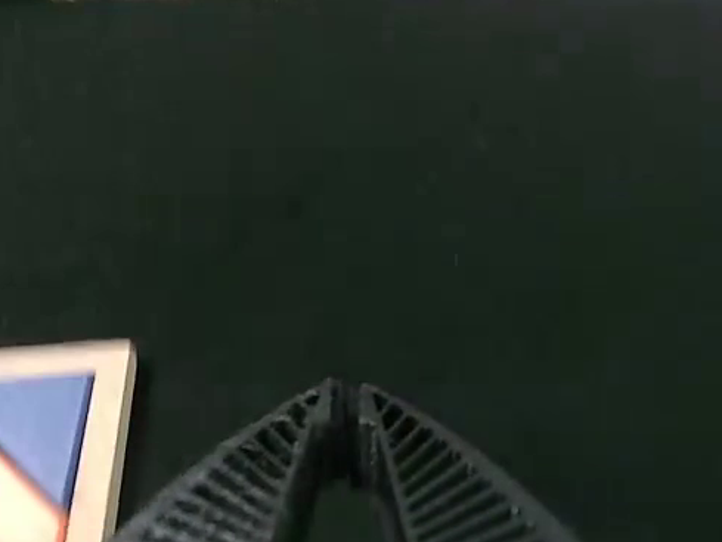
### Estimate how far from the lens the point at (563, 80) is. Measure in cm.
About 31.1 cm.

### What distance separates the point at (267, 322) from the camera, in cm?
About 23.3 cm.

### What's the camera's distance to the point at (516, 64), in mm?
About 320 mm.

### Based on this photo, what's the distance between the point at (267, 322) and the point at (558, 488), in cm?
About 10.8 cm.

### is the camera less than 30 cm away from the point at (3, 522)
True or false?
True.

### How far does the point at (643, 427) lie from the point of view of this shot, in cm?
About 20.3 cm.

